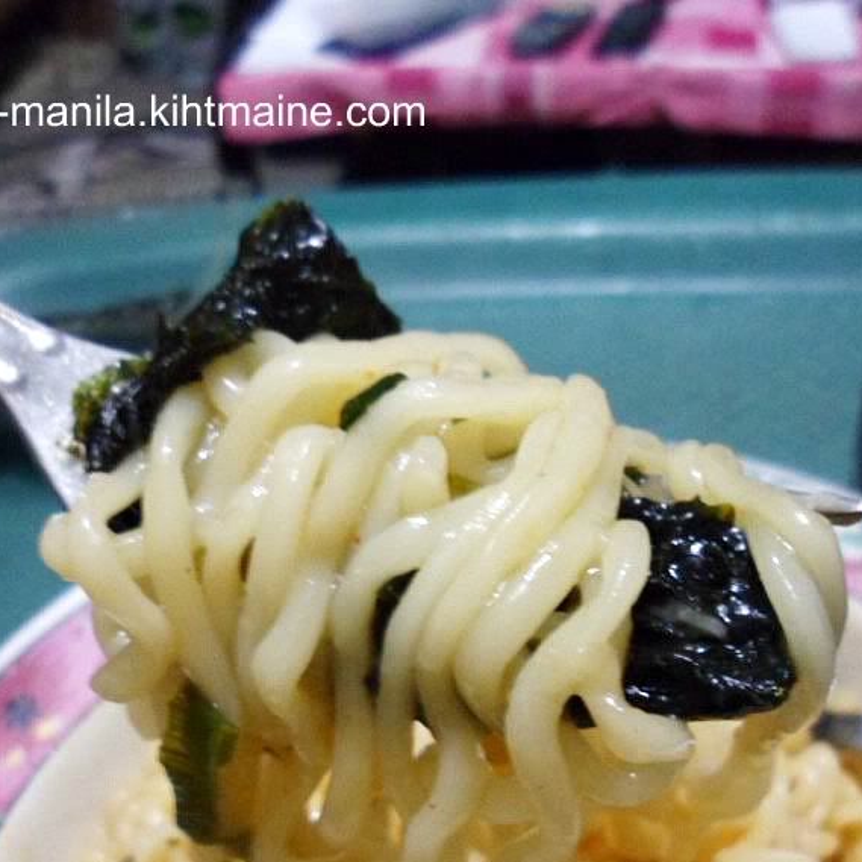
Prompt: i need the depth for the seaweed piece at (234, 311)
I need it in cm.
Response: 15.7

